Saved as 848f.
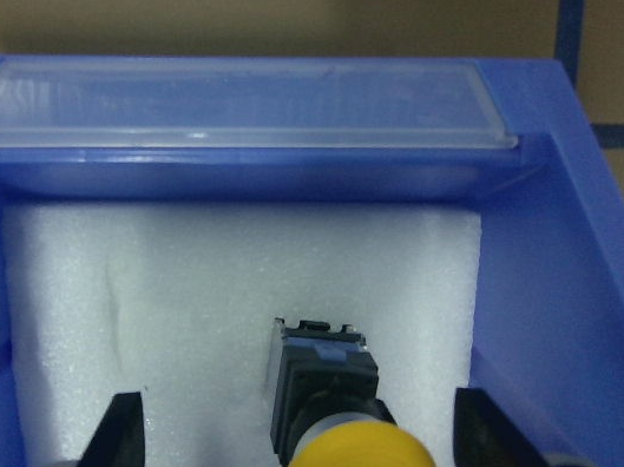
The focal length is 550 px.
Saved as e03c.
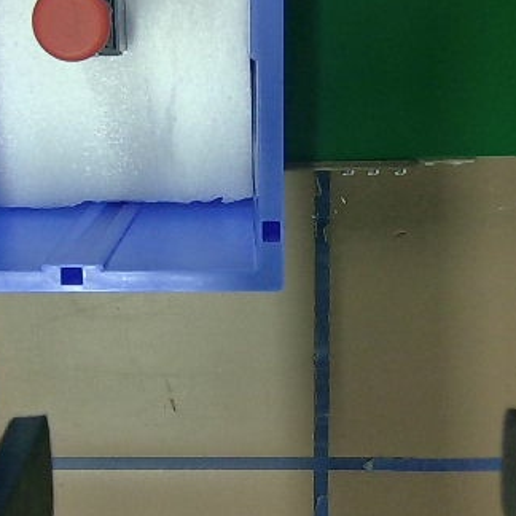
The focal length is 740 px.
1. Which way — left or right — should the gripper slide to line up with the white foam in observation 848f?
left
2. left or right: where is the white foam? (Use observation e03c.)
left
